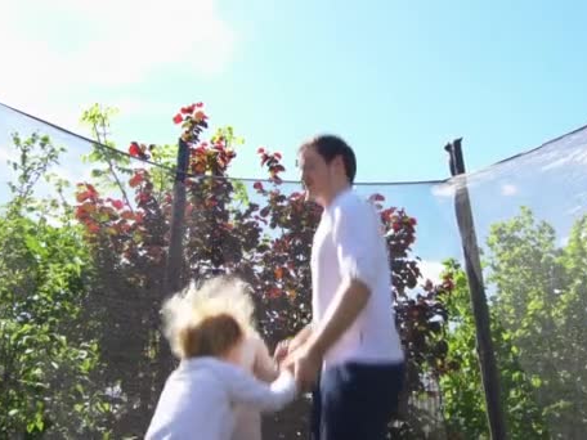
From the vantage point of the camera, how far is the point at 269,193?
2.46 metres

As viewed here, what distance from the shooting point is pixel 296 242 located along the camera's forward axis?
2472 mm

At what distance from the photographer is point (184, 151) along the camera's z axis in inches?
93.3

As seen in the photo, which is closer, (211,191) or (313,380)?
(313,380)

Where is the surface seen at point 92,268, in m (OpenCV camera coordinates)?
(-0.66, 0.16, 2.12)

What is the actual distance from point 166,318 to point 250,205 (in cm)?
55

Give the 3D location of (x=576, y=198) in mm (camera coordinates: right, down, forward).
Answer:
(946, -71, 2115)

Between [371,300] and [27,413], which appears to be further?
[27,413]

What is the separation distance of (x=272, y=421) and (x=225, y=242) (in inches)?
25.7

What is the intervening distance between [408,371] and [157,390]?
91 centimetres

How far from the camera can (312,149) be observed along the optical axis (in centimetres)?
129

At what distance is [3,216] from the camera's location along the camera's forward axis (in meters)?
1.92

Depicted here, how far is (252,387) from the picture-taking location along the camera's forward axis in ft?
4.55

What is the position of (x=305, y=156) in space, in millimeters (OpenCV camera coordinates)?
(25, -129, 1298)

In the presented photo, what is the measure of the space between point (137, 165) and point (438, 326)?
126 centimetres

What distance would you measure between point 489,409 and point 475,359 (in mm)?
205

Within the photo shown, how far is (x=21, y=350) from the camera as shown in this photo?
1872 mm

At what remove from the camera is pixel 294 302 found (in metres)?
2.38

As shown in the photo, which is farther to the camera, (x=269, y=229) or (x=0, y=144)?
(x=269, y=229)

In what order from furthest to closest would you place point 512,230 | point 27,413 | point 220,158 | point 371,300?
1. point 220,158
2. point 512,230
3. point 27,413
4. point 371,300

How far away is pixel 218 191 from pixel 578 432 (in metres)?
1.48

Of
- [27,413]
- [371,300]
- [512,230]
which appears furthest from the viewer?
[512,230]

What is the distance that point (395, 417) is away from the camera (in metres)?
2.30
